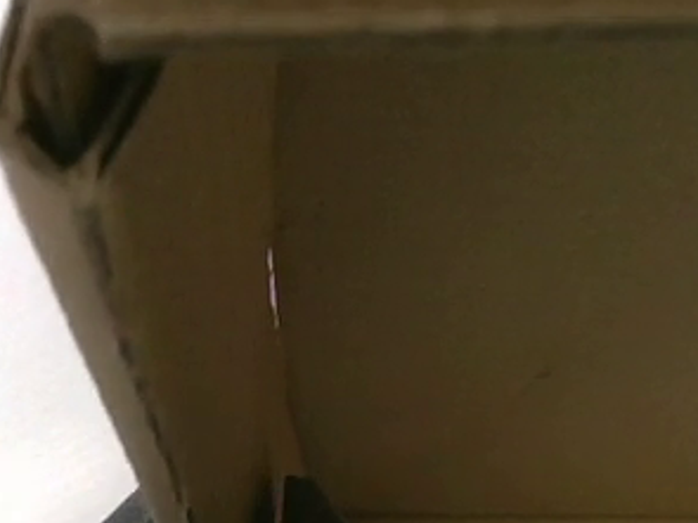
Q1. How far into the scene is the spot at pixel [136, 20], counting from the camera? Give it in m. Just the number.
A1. 0.049

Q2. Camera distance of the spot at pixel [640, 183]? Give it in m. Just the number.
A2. 0.136

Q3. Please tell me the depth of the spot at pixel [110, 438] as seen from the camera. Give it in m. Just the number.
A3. 0.227

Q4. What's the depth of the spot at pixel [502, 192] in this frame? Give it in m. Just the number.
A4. 0.138

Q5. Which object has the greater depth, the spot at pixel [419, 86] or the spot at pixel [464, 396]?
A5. spot at pixel [464, 396]

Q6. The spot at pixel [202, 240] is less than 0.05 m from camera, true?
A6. No

